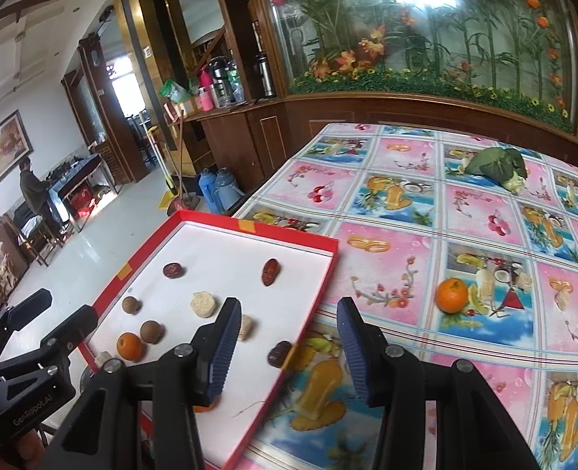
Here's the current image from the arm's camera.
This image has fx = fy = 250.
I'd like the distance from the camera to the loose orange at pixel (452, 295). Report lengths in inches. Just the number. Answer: 7.5
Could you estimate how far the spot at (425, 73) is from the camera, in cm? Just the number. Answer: 92.3
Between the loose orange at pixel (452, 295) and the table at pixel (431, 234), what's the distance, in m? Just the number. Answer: 0.116
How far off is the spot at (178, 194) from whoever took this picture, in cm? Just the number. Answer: 218.2
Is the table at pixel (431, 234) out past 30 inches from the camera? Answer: no
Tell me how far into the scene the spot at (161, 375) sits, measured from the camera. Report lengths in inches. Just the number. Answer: 2.3
